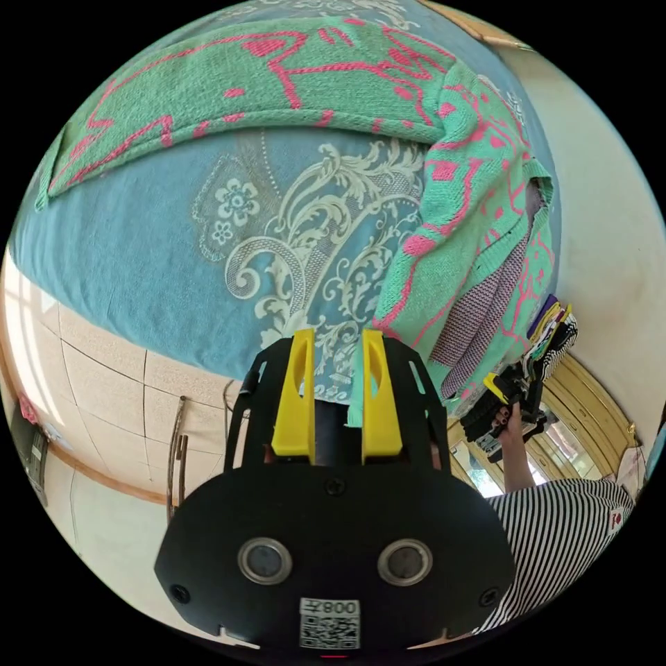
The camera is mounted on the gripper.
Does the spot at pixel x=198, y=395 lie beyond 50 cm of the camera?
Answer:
Yes.
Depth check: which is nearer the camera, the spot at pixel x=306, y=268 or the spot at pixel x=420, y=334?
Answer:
The spot at pixel x=306, y=268.
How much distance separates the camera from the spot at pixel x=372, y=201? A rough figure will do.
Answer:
18 cm.
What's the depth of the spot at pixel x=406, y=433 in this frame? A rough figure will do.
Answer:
7 cm.
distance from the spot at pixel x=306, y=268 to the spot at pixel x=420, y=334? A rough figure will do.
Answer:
16 cm.
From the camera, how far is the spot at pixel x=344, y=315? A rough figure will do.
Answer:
24 cm.
